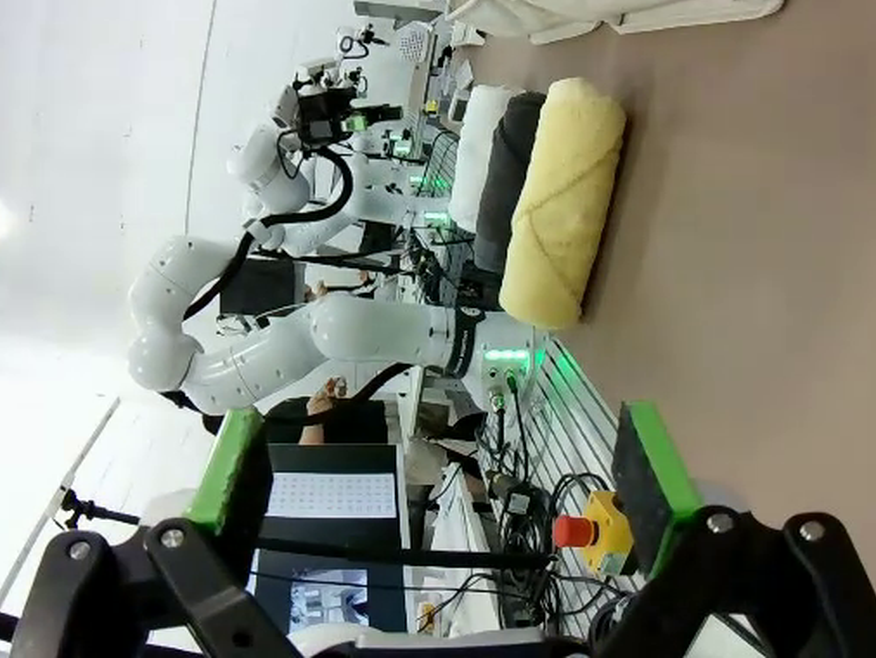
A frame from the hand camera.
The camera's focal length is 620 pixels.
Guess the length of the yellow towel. About 22.4 centimetres
